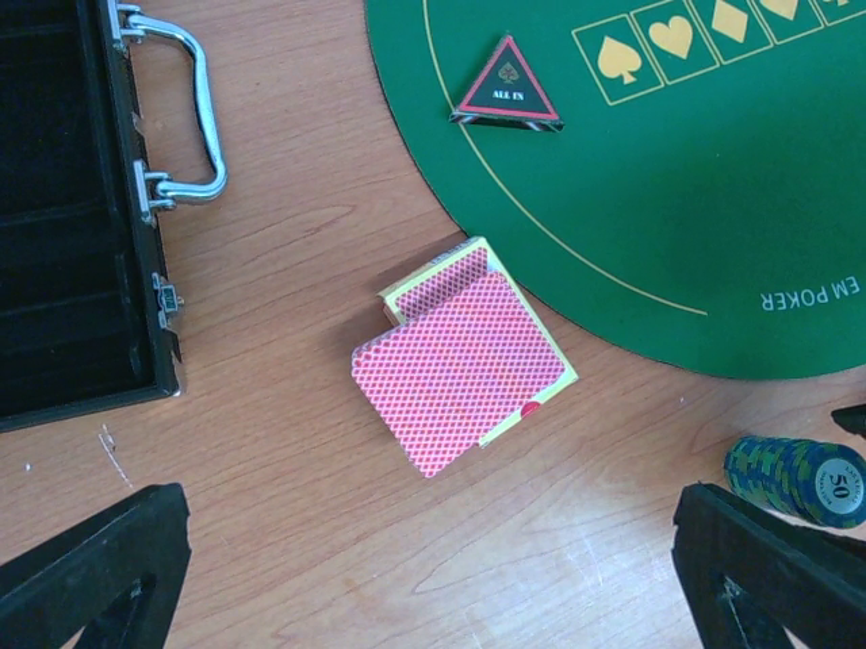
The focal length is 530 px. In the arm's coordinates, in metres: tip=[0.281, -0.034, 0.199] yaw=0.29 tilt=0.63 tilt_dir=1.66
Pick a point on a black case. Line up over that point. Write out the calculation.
Black case: at (69, 245)
Spot straight below the gripper: (380, 456)
Gap right in the image ≈ -0.153 m
Gap up in the image ≈ 0.101 m
Image right, in the arm's axes = (cos(yaw), sin(yaw)) = (cos(0.29), sin(0.29)) = (0.958, 0.286)
Image up, in the arm's axes = (-sin(yaw), cos(yaw)) = (-0.286, 0.958)
Move = gap right · image right + gap up · image up = -0.153 · (0.958, 0.286) + 0.101 · (-0.286, 0.958) = (-0.175, 0.053) m
Target = tip + move = (0.281, -0.034) + (-0.175, 0.053) = (0.106, 0.019) m
Distance to move = √((-0.175)² + 0.053²) = 0.183 m
Already lined up (within 0.02 m)? 0.183 ≥ 0.02, so no
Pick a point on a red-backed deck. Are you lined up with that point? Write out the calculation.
Red-backed deck: at (462, 356)
Spot straight below the gripper: (380, 456)
Gap right in the image ≈ 0.038 m
Gap up in the image ≈ 0.049 m
Image right, in the arm's axes = (cos(yaw), sin(yaw)) = (cos(0.29), sin(0.29)) = (0.958, 0.286)
Image up, in the arm's axes = (-sin(yaw), cos(yaw)) = (-0.286, 0.958)
Move = gap right · image right + gap up · image up = 0.038 · (0.958, 0.286) + 0.049 · (-0.286, 0.958) = (0.022, 0.058) m
Target = tip + move = (0.281, -0.034) + (0.022, 0.058) = (0.303, 0.024) m
Distance to move = √(0.022² + 0.058²) = 0.062 m
Lined up (within 0.02 m)? 0.062 ≥ 0.02, so no
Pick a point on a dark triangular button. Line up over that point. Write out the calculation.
Dark triangular button: at (506, 96)
Spot straight below the gripper: (380, 456)
Gap right in the image ≈ 0.070 m
Gap up in the image ≈ 0.206 m
Image right, in the arm's axes = (cos(yaw), sin(yaw)) = (cos(0.29), sin(0.29)) = (0.958, 0.286)
Image up, in the arm's axes = (-sin(yaw), cos(yaw)) = (-0.286, 0.958)
Move = gap right · image right + gap up · image up = 0.070 · (0.958, 0.286) + 0.206 · (-0.286, 0.958) = (0.008, 0.217) m
Target = tip + move = (0.281, -0.034) + (0.008, 0.217) = (0.289, 0.183) m
Distance to move = √(0.008² + 0.217²) = 0.217 m
Already lined up (within 0.02 m)? 0.217 ≥ 0.02, so no
